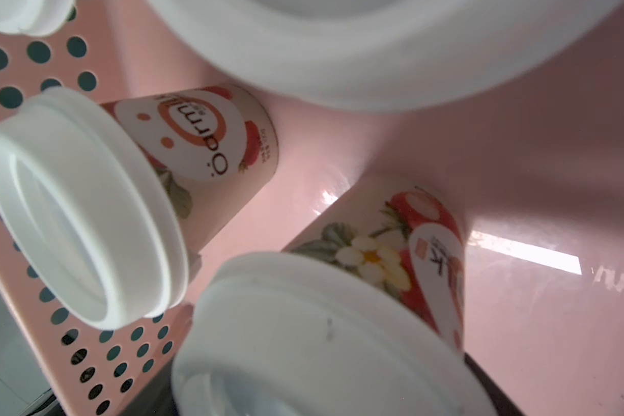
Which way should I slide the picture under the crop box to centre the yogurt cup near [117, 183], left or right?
right
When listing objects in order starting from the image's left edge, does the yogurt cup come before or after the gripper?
before
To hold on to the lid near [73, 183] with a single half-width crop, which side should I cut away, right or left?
right
